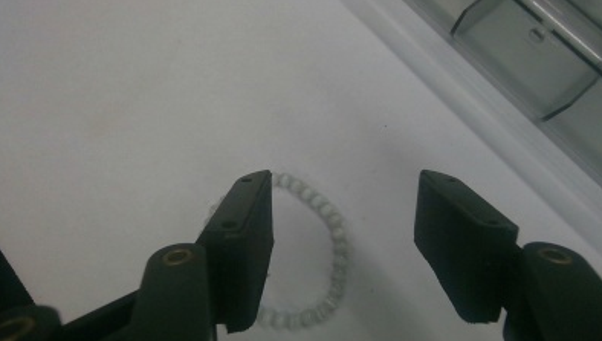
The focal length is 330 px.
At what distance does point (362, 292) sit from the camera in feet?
0.451

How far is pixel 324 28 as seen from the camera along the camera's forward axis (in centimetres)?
17.1

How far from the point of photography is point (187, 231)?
144 mm

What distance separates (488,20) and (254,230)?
13.8cm

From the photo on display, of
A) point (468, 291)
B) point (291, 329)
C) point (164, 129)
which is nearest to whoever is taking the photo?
point (468, 291)

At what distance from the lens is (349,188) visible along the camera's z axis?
0.149 m

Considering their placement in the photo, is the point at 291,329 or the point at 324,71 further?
the point at 324,71

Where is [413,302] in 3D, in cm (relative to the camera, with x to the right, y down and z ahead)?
(4.7, 5.5, 13.7)

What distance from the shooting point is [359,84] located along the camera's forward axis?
16.3 cm

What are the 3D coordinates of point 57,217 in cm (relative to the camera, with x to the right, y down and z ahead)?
(-10.5, 2.0, 14.5)

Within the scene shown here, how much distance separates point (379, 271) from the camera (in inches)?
5.51

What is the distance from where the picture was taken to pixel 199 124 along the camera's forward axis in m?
0.157

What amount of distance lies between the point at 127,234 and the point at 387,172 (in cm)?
11.7

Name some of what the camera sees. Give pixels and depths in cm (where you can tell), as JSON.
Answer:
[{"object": "box", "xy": [550, 52], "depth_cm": 12.6}, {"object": "bracelet", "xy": [333, 236]}]

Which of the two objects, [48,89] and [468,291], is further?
[48,89]

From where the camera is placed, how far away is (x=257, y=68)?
165 millimetres

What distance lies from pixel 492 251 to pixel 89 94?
6.98 inches
